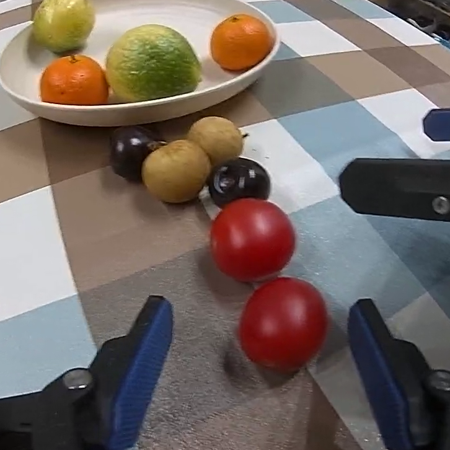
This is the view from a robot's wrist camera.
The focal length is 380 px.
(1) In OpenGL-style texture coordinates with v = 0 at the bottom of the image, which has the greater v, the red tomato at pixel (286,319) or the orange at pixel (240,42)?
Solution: the orange
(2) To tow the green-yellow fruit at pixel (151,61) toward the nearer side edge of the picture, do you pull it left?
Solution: yes
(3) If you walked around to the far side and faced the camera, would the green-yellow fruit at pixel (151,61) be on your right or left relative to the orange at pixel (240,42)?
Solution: right
